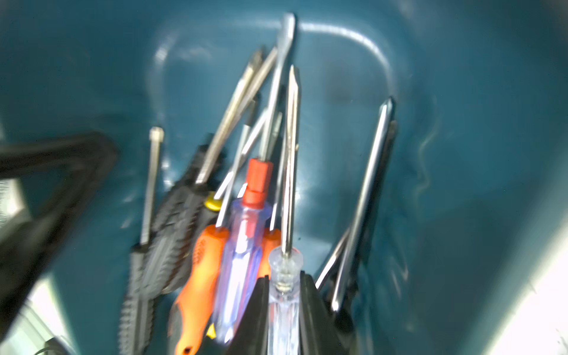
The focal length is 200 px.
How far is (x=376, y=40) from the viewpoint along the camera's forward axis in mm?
84

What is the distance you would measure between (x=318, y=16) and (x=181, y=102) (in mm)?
82

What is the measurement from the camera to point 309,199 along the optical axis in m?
0.120

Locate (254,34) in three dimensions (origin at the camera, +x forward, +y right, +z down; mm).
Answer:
(97, -13, -63)

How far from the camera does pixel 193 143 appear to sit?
0.398 feet

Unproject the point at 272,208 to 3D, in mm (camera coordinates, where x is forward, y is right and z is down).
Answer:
(114, -5, 18)

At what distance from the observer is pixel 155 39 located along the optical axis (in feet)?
0.328

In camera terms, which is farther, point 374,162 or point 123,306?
point 123,306

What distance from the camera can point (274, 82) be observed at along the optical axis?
9.8 centimetres

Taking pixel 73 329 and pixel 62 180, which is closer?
pixel 62 180

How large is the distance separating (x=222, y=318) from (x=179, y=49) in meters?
0.138

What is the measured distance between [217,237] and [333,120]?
85 millimetres

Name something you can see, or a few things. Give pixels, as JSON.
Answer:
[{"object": "screwdriver", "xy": [284, 269]}]

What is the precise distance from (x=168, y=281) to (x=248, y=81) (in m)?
0.122

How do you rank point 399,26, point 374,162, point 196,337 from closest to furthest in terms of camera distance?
point 399,26 → point 374,162 → point 196,337

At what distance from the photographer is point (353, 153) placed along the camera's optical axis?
10.4 cm

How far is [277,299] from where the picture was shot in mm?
81

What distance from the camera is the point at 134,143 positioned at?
114 millimetres
